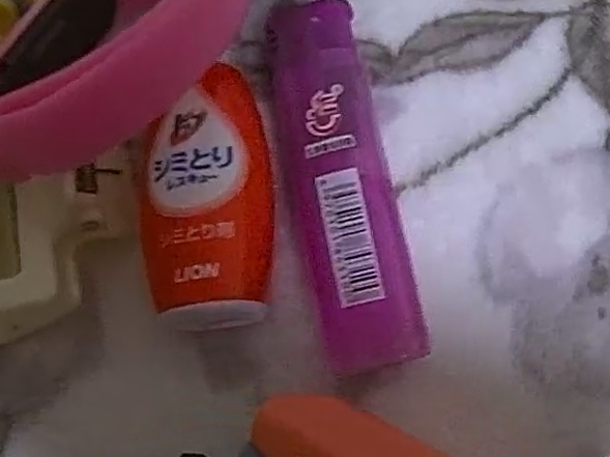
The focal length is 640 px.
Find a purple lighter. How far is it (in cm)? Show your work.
Position in the image: (337, 178)
Endpoints: (290, 196), (388, 173)
Span in pixels = √((388 − 290)² + (196 − 173)²) = 101 px
Physical span ≈ 2.0 cm
Depth = focal length × physical span / span in pixels = 640 × 2.0 / 101 = 12.7 cm
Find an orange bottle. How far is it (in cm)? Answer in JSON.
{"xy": [205, 160], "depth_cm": 11.6}
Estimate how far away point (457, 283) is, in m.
0.128
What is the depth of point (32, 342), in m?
0.133
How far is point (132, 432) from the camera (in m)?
0.128
